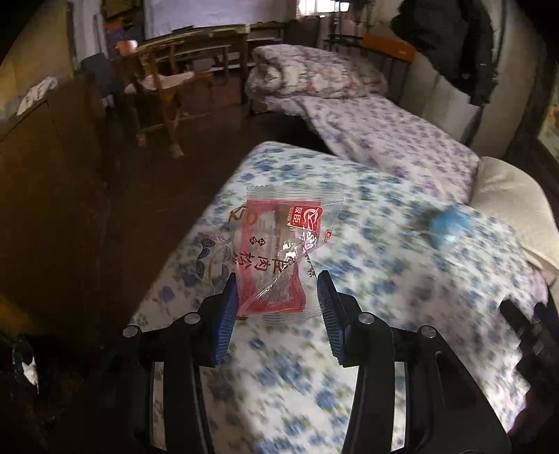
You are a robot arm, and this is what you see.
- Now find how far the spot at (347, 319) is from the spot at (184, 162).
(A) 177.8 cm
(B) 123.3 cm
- B
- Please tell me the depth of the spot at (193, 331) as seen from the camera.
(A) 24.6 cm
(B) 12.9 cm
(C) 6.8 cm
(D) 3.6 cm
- C
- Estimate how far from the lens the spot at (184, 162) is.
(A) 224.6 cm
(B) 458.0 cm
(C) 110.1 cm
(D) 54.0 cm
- C
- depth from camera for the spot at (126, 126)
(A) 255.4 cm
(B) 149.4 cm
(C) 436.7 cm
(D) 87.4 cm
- B
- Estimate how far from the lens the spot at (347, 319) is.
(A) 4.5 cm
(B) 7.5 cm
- B
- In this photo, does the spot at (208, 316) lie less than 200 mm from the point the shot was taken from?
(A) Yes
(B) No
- A
